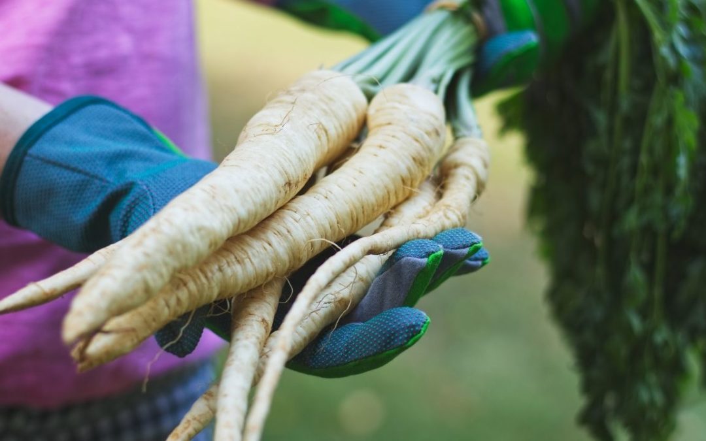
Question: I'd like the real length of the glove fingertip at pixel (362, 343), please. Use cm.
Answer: 6.4 cm

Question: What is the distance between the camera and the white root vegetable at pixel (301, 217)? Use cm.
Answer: 49.2 cm

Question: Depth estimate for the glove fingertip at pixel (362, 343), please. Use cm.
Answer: 45.6 cm

